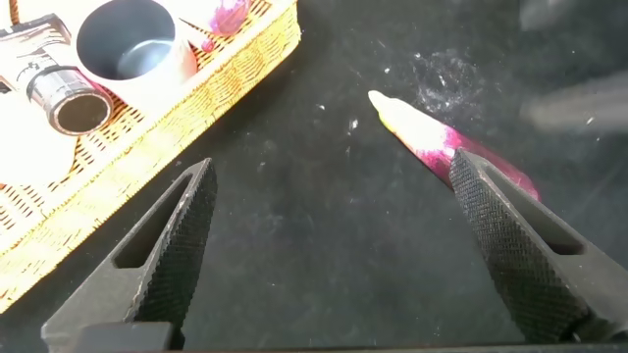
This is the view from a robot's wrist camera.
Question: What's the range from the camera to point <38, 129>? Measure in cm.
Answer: 27.4 cm

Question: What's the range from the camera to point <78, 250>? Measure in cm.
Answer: 27.8 cm

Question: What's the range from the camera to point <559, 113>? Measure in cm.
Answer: 30.7 cm

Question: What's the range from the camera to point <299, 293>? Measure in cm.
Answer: 26.8 cm

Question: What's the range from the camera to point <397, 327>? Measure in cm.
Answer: 26.0 cm

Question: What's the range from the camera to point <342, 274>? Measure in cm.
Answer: 27.1 cm

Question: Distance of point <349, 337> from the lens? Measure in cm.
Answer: 25.8 cm

